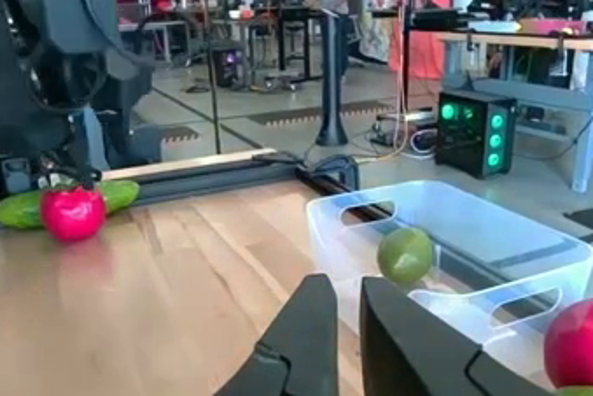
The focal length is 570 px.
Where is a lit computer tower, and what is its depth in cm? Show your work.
Location: (474, 130)
Edge pixels: (472, 174), (476, 100)
Apparent span = √((476 - 472)² + (174 - 100)²) = 74 px
True span ≈ 43.4 cm
Depth = focal length · true span / apparent span = 570 · 43.4 / 74 = 334.3 cm
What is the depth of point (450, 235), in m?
0.515
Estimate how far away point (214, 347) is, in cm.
42.9
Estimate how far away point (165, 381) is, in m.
0.393
